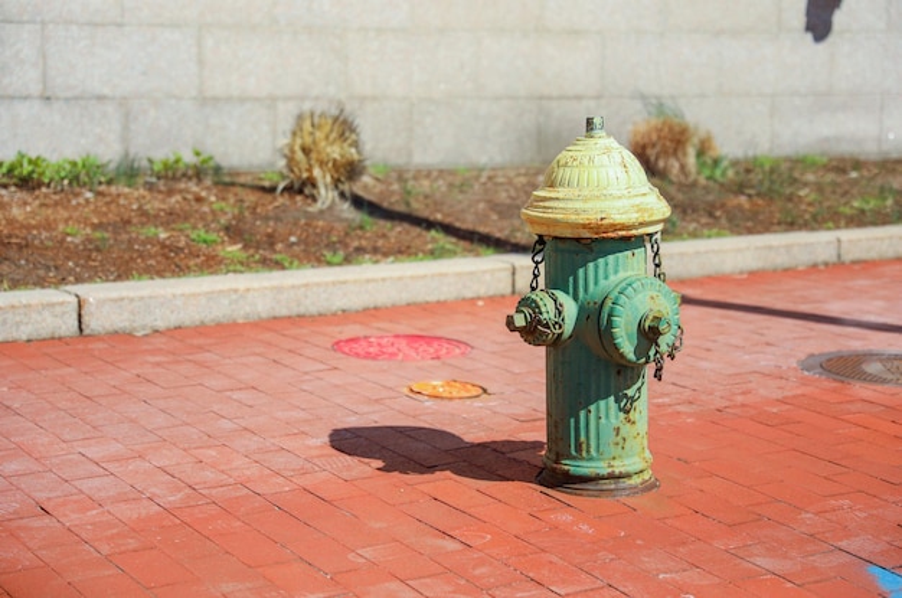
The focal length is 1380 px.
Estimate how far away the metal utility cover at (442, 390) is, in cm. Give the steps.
Edges: (407, 389), (486, 390)
Physical size ≈ 40.6 cm
Size in pixels = sqrt((486 - 407)^2 + (390 - 389)^2) = 79 px
Depth = focal length * physical size / size in pixels = 1380 * 40.6 / 79 = 709.2 cm
